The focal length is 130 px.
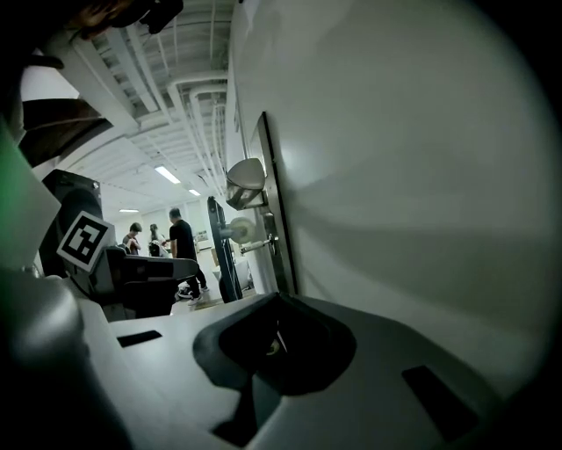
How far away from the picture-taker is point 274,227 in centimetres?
19.8

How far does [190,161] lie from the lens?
2471 millimetres

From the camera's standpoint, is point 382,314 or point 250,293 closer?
point 382,314

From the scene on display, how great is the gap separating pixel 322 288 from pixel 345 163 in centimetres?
12.4

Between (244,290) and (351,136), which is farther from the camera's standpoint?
(244,290)

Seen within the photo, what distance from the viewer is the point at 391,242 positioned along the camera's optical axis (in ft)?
0.201

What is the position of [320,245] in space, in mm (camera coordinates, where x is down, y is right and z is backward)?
(19, 39, -125)

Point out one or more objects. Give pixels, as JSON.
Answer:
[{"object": "handle", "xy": [247, 182]}]

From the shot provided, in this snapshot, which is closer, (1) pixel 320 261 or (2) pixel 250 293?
(1) pixel 320 261

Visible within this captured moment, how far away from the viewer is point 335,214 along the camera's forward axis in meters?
0.099

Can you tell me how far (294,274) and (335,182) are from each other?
0.153 meters

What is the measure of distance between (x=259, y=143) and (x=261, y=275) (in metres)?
0.783

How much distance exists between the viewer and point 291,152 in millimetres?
131

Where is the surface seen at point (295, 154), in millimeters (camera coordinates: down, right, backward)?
(-74, 16, -126)

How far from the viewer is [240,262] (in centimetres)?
219.8

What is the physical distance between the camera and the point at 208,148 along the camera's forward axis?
183.3 centimetres

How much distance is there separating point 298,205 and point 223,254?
0.468m

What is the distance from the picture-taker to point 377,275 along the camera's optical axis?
7.2 cm
